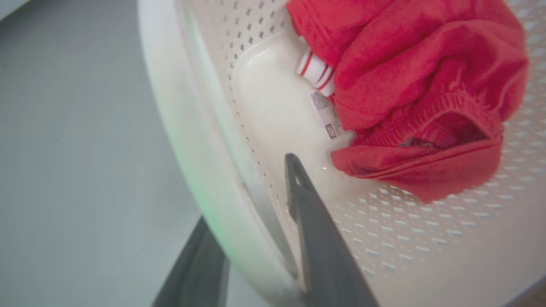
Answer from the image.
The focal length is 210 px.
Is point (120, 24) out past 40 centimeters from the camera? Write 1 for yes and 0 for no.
0
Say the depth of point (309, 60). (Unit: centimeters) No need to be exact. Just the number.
23
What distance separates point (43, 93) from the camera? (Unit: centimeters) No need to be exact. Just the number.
21
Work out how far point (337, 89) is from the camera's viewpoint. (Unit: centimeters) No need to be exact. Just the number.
22
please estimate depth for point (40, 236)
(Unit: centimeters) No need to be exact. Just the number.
20
